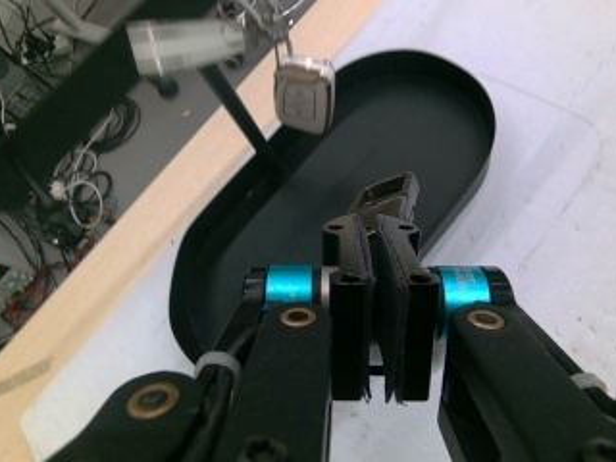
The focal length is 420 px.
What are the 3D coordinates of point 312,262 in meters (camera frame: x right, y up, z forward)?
(0.004, -0.024, 0.324)

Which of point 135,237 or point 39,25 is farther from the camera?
point 39,25

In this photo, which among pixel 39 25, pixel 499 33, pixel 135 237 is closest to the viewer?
pixel 499 33

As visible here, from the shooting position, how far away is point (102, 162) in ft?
4.434

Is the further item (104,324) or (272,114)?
(272,114)

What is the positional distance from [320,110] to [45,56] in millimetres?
1740

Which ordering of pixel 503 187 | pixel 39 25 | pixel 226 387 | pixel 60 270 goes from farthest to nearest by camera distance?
pixel 39 25
pixel 60 270
pixel 503 187
pixel 226 387

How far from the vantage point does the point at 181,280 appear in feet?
1.090

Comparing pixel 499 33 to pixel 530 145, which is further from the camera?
pixel 499 33

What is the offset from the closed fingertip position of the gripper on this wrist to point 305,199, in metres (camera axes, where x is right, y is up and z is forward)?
(-0.017, 0.034, 0.233)

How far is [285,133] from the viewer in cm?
35.0

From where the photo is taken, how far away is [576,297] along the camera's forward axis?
26.3 centimetres

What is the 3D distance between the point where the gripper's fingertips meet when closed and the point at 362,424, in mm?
203

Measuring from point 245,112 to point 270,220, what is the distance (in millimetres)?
98

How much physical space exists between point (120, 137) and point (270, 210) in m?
1.200

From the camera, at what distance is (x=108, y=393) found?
1.113ft

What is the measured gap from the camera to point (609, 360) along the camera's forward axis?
24.6cm

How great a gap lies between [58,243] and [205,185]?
105.0 centimetres

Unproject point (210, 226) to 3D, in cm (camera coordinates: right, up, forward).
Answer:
(-8.0, 0.4, 34.8)

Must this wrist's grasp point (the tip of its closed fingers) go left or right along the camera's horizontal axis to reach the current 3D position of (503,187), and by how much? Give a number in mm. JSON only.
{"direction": "right", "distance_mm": 130}

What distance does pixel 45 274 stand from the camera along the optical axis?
4.045ft

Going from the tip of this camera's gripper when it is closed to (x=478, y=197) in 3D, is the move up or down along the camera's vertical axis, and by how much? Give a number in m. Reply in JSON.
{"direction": "up", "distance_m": 0.033}

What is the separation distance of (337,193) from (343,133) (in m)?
0.057

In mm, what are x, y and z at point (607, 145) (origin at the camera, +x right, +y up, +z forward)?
(217, 62, 291)

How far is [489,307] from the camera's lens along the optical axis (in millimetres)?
73

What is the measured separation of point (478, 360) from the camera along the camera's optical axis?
0.061 m

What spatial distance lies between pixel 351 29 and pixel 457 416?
1.371ft
